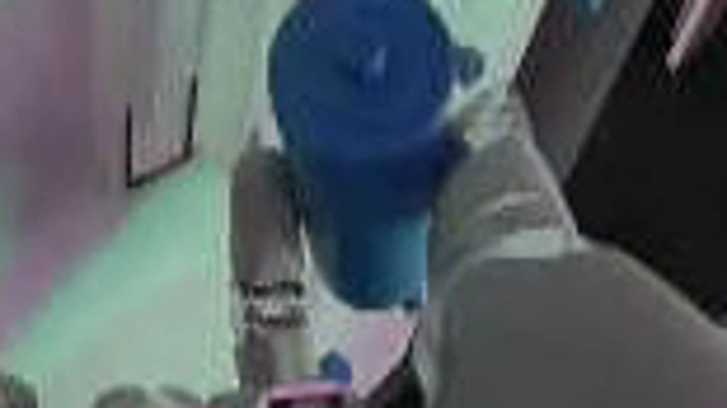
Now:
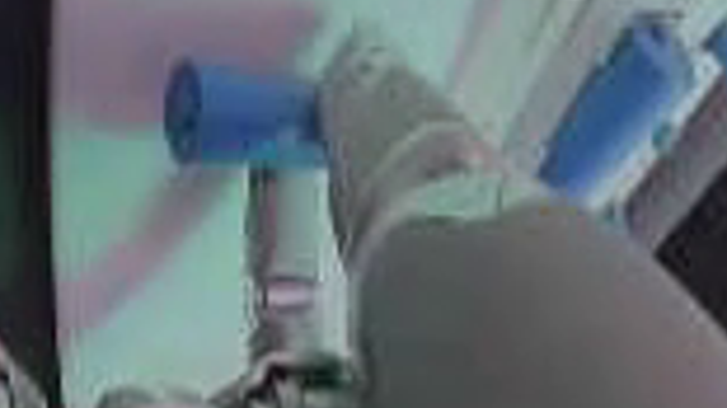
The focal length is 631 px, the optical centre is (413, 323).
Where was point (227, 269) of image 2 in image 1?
out of view
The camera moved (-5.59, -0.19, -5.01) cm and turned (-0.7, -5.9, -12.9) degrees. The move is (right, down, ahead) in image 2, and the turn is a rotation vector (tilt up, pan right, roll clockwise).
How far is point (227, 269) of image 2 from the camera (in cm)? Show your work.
Same point in image 1: out of view, so can't triangulate
Depth by eye: about 16.1 cm
